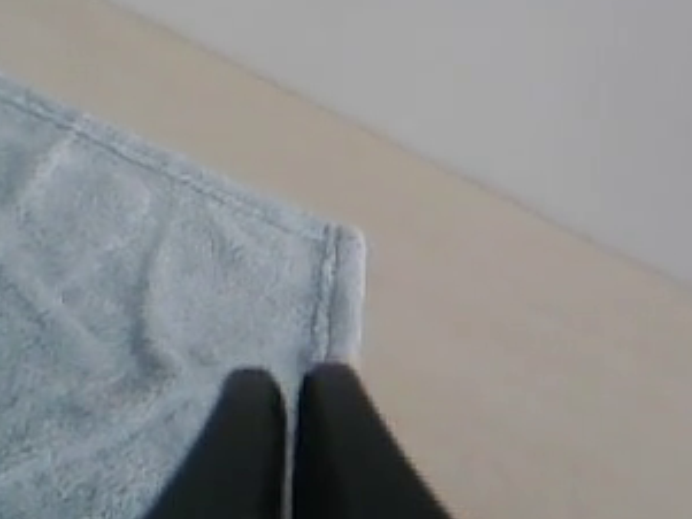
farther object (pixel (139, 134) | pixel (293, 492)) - pixel (139, 134)
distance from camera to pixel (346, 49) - 675 millimeters
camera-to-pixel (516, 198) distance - 716 millimeters
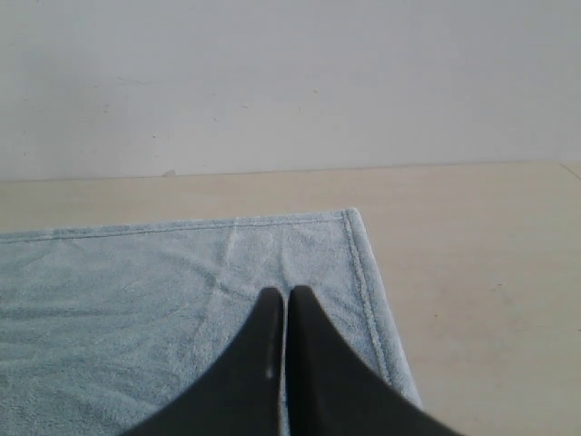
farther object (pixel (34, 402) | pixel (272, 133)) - pixel (272, 133)
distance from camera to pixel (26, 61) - 627 millimeters
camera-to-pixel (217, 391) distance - 70 millimeters
